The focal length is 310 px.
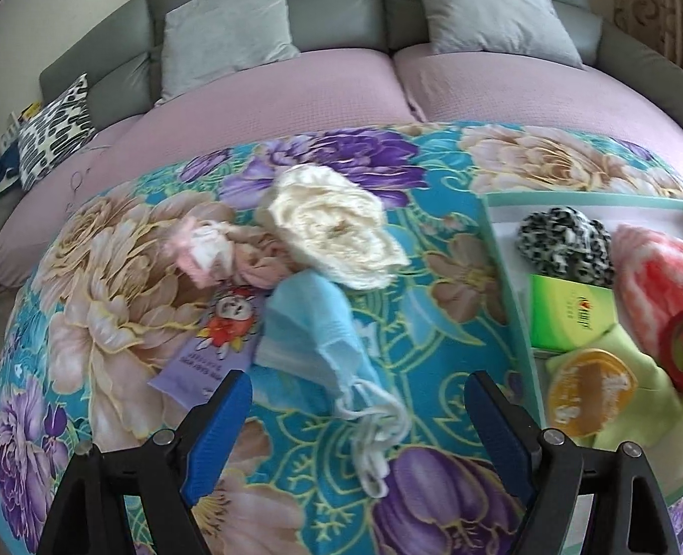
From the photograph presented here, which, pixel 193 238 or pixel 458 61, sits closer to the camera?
pixel 193 238

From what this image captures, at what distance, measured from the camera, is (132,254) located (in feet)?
0.884

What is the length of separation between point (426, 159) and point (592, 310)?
203 mm

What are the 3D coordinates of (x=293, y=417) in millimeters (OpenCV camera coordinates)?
(-28, 80, 162)

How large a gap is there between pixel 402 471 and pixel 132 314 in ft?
0.798

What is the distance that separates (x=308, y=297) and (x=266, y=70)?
65.4cm

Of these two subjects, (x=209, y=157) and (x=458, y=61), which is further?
(x=458, y=61)

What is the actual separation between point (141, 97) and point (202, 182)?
2.934 feet

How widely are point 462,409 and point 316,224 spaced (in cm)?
13.5

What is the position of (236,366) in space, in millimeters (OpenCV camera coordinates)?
(-61, 50, 165)

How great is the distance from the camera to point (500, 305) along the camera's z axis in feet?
0.591

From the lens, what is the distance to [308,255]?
154mm

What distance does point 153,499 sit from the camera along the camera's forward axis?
46 mm

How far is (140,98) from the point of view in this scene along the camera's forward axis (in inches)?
30.76

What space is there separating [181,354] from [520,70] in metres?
0.693

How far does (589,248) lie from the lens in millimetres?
149

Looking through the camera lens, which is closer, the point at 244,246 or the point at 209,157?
the point at 244,246

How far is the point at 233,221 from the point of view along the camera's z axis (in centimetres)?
26.6

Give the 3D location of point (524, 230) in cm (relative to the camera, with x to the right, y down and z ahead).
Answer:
(12.5, -3.4, 18.4)

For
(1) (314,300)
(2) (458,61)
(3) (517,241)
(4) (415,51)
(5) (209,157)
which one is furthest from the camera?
(4) (415,51)

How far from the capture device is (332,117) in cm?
38.6

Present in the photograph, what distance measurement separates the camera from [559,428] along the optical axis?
0.390 feet

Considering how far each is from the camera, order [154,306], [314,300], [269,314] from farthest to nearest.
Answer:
[154,306]
[269,314]
[314,300]
